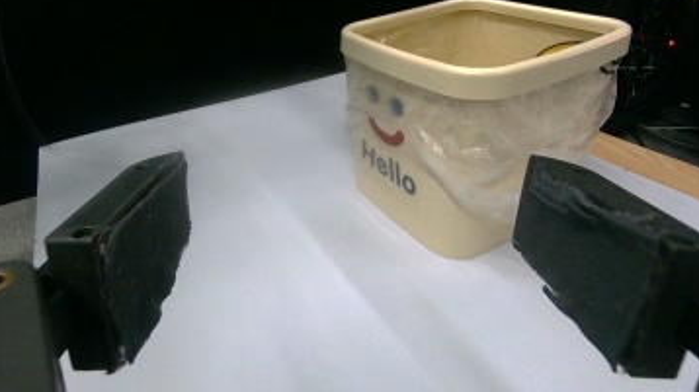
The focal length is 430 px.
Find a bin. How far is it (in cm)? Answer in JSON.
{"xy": [473, 149], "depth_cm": 26.5}
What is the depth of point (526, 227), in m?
0.091
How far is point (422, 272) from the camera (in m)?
0.307
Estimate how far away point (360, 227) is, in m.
0.356
